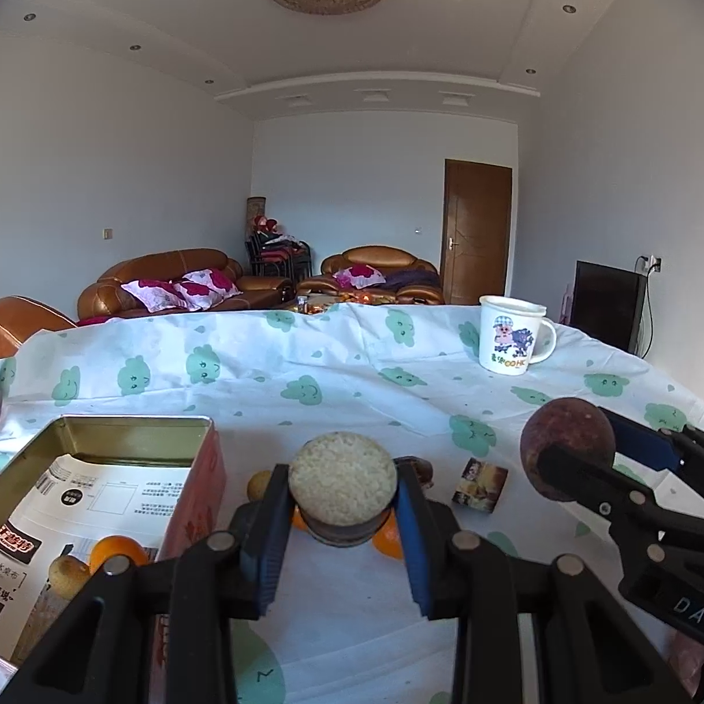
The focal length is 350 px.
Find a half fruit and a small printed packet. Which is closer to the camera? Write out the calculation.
Half fruit: pixel (342, 486), depth ~ 10.5 cm
Small printed packet: pixel (480, 485), depth ~ 20.8 cm
Compare the depths: 10.5 < 20.8
Closer: half fruit
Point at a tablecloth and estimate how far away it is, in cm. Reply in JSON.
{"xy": [330, 360], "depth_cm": 46.6}
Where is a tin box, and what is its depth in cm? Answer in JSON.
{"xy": [64, 510], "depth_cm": 18.4}
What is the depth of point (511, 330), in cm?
43.1
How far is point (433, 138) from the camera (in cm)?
360.5
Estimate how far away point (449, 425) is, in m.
0.31
